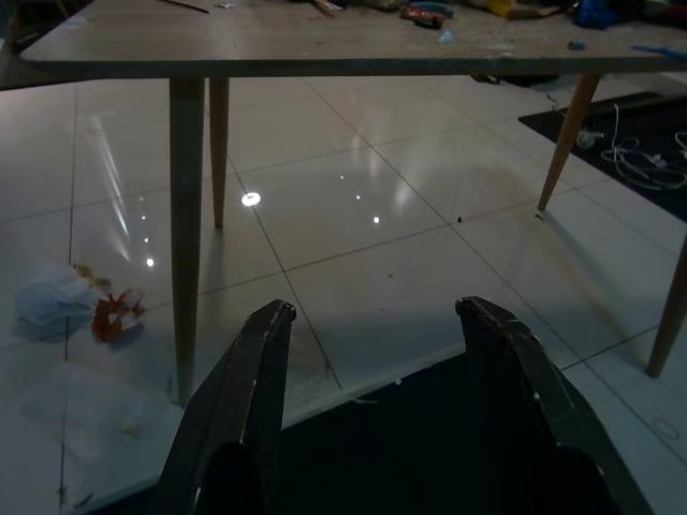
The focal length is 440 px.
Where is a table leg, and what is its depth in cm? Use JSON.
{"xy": [187, 91], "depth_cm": 52.3}
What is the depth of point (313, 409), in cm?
88.5
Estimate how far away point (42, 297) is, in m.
1.014
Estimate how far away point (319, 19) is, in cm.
60.6
